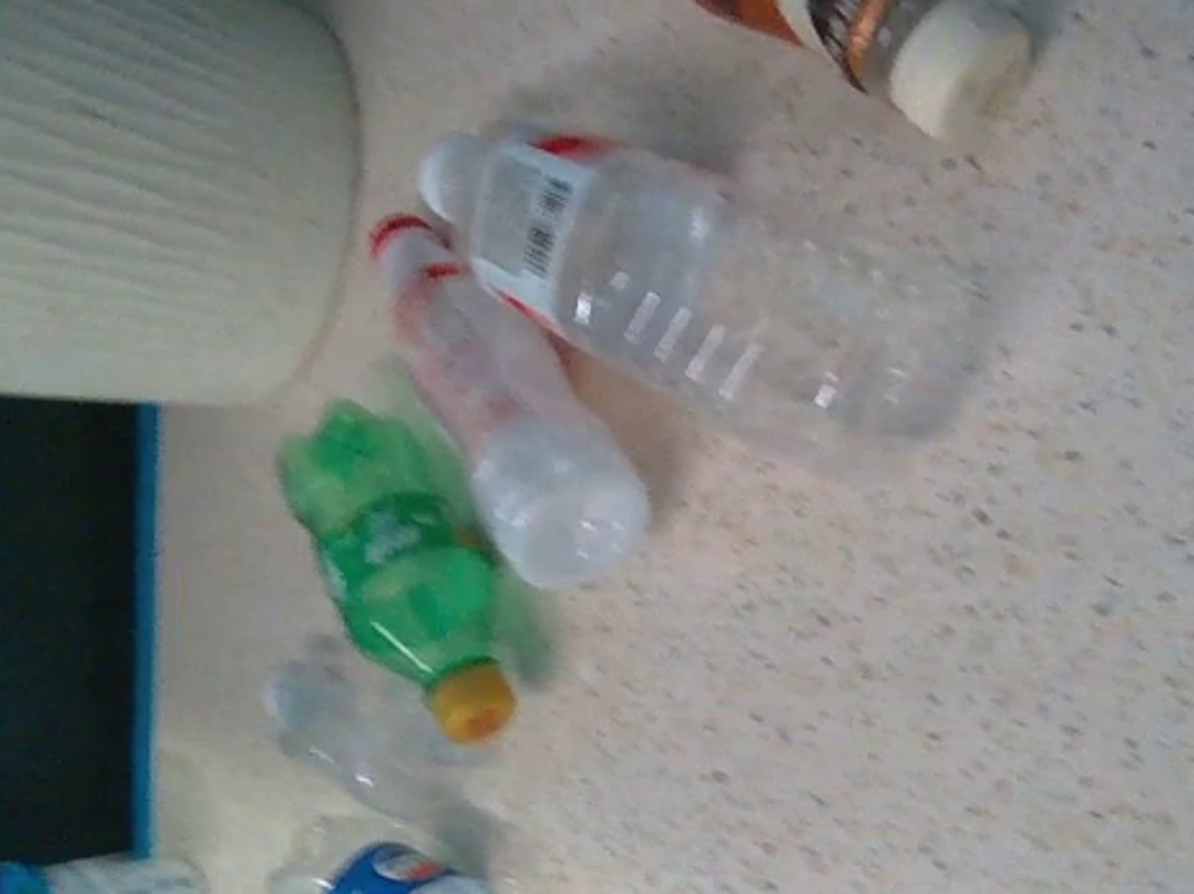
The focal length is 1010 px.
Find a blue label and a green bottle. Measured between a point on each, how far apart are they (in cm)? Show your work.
Blue label: pixel (386, 869), depth ≈ 40.8 cm
Green bottle: pixel (417, 592), depth ≈ 38.1 cm
Gap in the image plane ≈ 11.5 cm
Depth gap = 40.8 − 38.1 = 2.7 cm
Straight-line distance = √(gap in the image plane² + depth gap²) = √(11.5² + 2.7²) = 11.8 cm
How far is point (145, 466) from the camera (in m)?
0.718
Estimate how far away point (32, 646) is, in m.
0.707
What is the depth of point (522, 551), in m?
0.316
